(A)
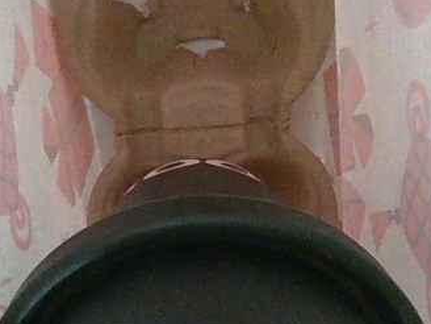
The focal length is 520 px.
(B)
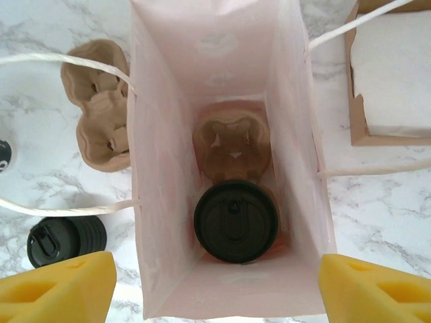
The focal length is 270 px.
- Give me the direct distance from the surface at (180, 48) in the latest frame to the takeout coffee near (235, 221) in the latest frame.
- Around 0.175 metres, point to point.
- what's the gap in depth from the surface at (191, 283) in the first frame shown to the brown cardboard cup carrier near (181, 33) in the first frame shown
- Roughly 0.152 metres.
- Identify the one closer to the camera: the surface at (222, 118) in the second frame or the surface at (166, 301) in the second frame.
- The nearer one is the surface at (166, 301) in the second frame.
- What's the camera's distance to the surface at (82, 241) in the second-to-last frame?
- I'd estimate 0.087 metres.
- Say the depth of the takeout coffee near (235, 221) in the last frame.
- The camera is 0.273 metres from the takeout coffee near (235, 221) in the last frame.
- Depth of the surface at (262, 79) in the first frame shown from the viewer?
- 0.210 metres.
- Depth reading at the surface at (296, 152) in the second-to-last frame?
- It's roughly 0.211 metres from the lens.
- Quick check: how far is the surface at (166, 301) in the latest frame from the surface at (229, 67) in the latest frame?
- approx 0.226 metres
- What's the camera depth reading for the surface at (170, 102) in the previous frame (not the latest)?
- Maybe 0.207 metres.
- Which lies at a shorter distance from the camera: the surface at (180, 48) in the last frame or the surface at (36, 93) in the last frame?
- The surface at (180, 48) in the last frame, it seems.
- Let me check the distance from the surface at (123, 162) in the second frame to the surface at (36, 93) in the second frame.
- About 0.267 metres, straight-line.
